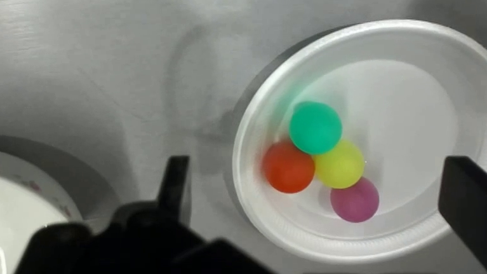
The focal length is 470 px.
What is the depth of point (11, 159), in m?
0.33
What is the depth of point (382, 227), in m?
0.42
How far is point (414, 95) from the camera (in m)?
0.38
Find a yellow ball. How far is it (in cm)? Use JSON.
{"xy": [340, 164], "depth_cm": 35.9}
